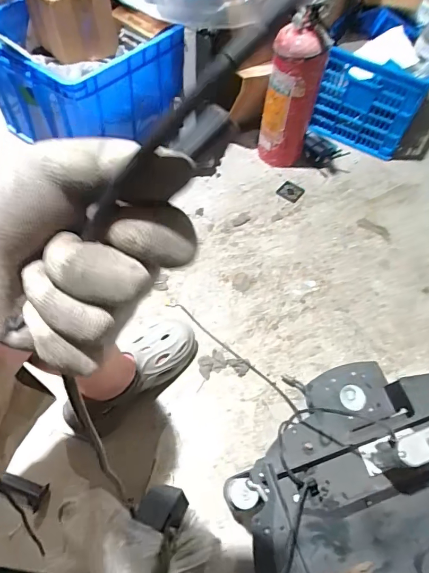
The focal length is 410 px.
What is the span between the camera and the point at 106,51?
1178 millimetres

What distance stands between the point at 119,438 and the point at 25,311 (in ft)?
2.23

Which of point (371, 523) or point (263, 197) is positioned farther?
point (263, 197)

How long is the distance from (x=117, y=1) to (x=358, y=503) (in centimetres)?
126.9

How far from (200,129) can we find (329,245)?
55.8 cm

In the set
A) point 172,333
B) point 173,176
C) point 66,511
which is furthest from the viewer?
point 172,333

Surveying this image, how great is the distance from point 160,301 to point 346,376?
17.58 inches

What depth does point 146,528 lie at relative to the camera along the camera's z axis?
1.882ft

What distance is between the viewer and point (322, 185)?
3.993ft

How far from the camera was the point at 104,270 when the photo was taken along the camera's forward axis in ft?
0.54

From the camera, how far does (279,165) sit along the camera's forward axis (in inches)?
48.79

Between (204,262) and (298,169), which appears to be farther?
(298,169)

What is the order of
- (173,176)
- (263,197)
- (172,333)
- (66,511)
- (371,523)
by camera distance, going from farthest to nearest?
(263,197) → (172,333) → (66,511) → (371,523) → (173,176)

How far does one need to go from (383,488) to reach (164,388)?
43.8cm

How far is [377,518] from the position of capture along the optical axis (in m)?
0.61

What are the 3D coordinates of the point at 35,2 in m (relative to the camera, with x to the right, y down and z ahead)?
(-0.462, -0.732, 1.048)

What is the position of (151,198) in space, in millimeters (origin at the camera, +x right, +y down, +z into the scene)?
(-26, -37, 169)

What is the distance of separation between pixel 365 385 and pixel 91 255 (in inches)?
28.78

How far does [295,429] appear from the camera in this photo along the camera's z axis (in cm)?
66.5

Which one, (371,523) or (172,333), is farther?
(172,333)

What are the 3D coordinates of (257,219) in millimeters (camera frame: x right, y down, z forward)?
(120, -186, 1129)

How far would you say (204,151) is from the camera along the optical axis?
1342 millimetres

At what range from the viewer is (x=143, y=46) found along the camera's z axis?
106.3cm
